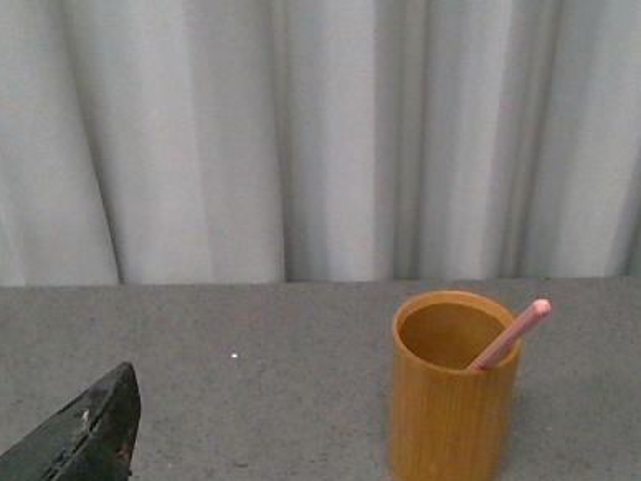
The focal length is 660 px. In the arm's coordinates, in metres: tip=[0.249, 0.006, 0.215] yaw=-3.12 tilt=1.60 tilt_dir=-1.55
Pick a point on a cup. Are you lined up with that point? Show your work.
Cup: at (448, 422)
Spot straight below the gripper: below the picture
Offset right in the picture ≈ 0.052 m
Offset up in the picture ≈ 0.223 m
Picture right, in the arm's axes = (cos(yaw), sin(yaw)) = (cos(-3.12), sin(-3.12)) = (-1.000, -0.022)
Picture up, in the arm's axes = (-sin(yaw), cos(yaw)) = (0.022, -1.000)
Move = offset right × picture right + offset up × picture up = 0.052 × (-1.000, -0.022) + 0.223 × (0.022, -1.000) = (-0.047, -0.224) m
Target = tip + move = (0.249, 0.006) + (-0.047, -0.224) = (0.202, -0.218) m
Distance to move = √((-0.047)² + (-0.224)²) = 0.229 m
Lined up (within 0.02 m)? 0.229 ≥ 0.02, so no
